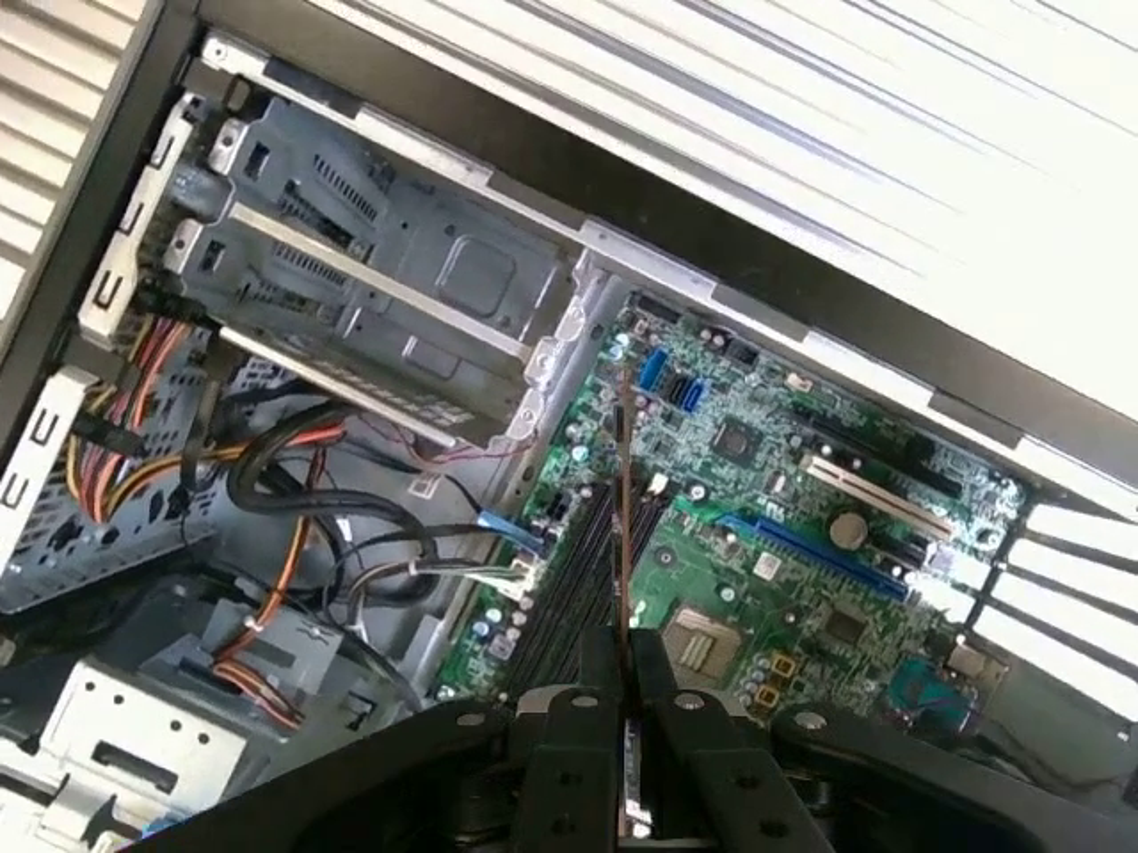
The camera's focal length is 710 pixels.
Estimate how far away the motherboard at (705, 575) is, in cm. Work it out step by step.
True size ≈ 24.6 cm
Endpoints: (534, 490), (975, 710)
Size in pixels = sqrt((975 - 534)^2 + (710 - 490)^2) = 493 px
Distance from the camera = focal length * true size / size in pixels = 710 * 24.6 / 493 = 35.4 cm
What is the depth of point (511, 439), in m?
0.228
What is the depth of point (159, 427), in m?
0.289
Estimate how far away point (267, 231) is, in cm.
22.5
